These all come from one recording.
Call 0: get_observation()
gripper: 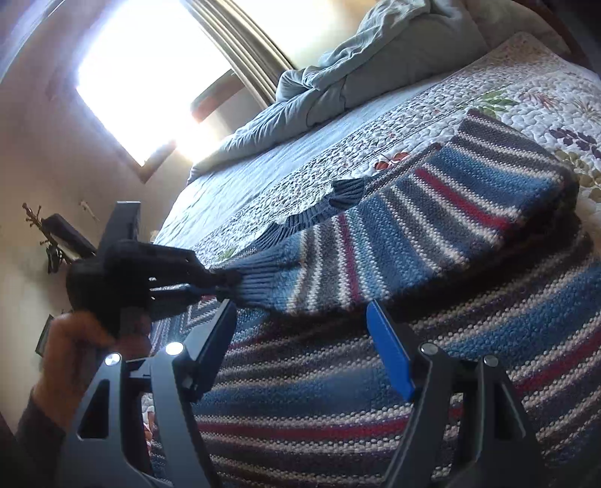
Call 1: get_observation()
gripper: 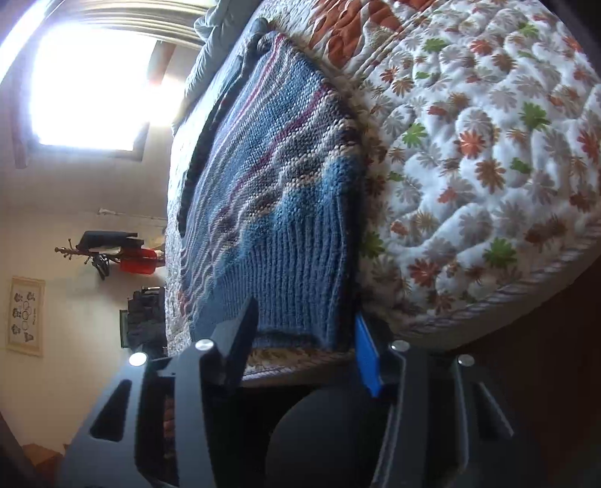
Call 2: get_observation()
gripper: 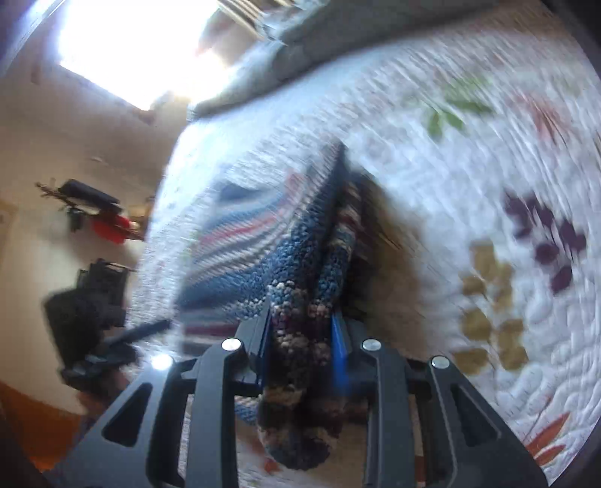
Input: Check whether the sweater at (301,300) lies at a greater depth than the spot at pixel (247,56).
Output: No.
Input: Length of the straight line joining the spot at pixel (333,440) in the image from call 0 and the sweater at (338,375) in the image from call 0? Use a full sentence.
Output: Measured in 3D, the distance from the spot at pixel (333,440) in the image from call 0 to the sweater at (338,375) in the image from call 0 is 1.9 inches.
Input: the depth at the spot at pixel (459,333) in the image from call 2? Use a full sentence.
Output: The camera is separated from the spot at pixel (459,333) in the image from call 2 by 5.0 inches.
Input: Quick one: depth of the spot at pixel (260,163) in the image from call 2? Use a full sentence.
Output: The spot at pixel (260,163) in the image from call 2 appears at a camera distance of 17.4 inches.
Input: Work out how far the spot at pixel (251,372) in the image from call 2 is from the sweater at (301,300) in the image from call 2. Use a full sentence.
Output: The distance separating the spot at pixel (251,372) in the image from call 2 and the sweater at (301,300) in the image from call 2 is roughly 1.8 inches.
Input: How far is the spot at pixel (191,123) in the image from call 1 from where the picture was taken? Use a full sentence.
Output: The range from the camera to the spot at pixel (191,123) in the image from call 1 is 40.6 inches.
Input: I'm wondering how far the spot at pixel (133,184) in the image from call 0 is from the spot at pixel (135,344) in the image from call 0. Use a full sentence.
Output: The distance of the spot at pixel (135,344) in the image from call 0 from the spot at pixel (133,184) in the image from call 0 is about 95.6 inches.
